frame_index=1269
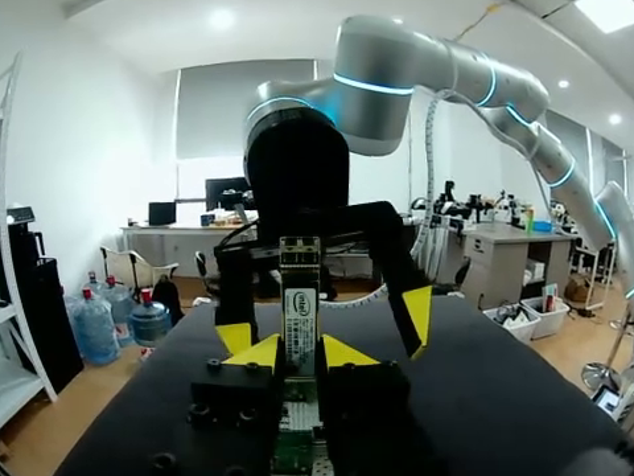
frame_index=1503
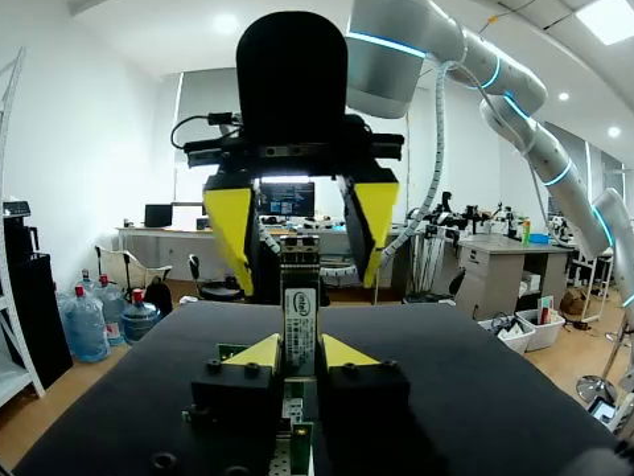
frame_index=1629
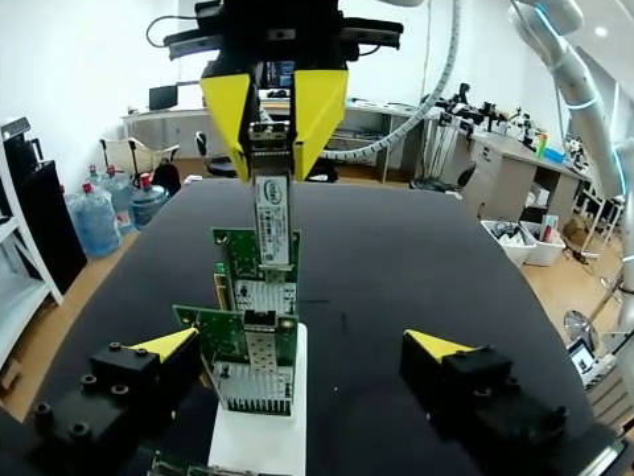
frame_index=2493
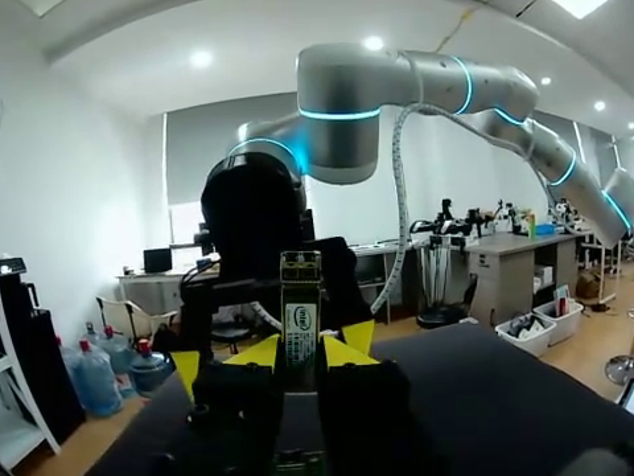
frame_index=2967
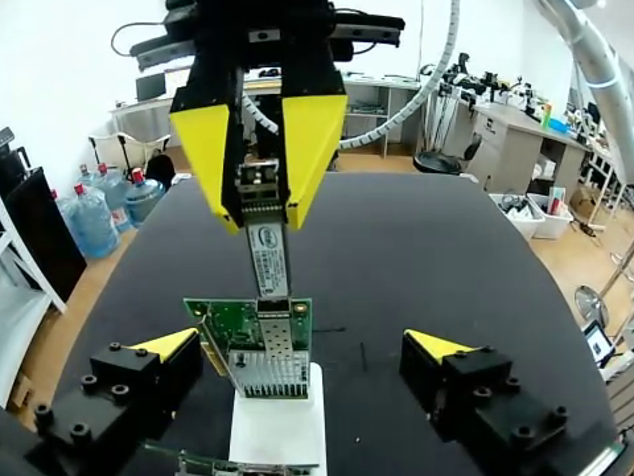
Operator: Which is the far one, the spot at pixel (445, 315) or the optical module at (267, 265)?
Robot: spot at pixel (445, 315)
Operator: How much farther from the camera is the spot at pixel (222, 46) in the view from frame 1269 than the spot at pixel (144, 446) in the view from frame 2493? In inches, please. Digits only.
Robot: 78.5
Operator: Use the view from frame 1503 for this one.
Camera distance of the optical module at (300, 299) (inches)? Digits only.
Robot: 4.0
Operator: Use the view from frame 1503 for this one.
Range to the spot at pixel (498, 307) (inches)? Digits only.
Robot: 66.8
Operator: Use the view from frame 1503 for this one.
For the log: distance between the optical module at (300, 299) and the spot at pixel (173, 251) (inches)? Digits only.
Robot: 129.3
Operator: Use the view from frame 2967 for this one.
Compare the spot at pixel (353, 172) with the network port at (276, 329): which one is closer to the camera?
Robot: network port at (276, 329)
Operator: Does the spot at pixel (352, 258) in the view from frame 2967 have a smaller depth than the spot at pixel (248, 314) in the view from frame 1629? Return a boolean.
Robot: false
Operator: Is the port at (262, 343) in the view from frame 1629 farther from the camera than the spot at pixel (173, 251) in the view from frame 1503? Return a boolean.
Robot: false
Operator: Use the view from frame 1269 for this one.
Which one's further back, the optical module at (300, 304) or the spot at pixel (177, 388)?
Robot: spot at pixel (177, 388)
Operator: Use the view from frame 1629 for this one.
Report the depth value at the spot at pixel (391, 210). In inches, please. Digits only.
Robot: 22.1
